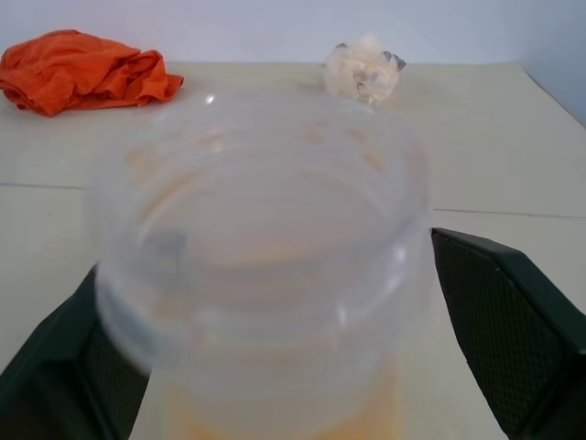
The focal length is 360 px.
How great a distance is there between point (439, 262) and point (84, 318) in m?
0.083

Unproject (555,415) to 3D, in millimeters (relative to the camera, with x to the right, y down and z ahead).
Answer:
(44, 33, 59)

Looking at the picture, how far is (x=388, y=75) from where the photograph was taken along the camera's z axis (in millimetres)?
455

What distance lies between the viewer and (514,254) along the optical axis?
0.241 feet

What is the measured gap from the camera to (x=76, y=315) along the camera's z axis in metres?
0.065

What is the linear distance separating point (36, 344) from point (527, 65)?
0.751 meters

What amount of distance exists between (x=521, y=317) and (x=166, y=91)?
542 millimetres

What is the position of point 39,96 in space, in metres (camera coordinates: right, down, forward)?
(-0.325, -0.159, 0.466)

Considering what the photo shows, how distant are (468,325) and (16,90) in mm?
607

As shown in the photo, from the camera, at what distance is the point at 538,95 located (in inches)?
19.32

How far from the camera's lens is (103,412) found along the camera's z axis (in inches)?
2.52

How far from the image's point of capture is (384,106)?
1.549ft

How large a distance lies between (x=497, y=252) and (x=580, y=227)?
0.268m

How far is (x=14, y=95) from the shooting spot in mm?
495

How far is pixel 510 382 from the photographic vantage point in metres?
0.067

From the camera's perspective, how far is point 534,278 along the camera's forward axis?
68 mm

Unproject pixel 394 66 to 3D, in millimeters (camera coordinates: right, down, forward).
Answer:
(135, -195, 459)

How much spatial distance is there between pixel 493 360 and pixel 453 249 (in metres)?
0.026
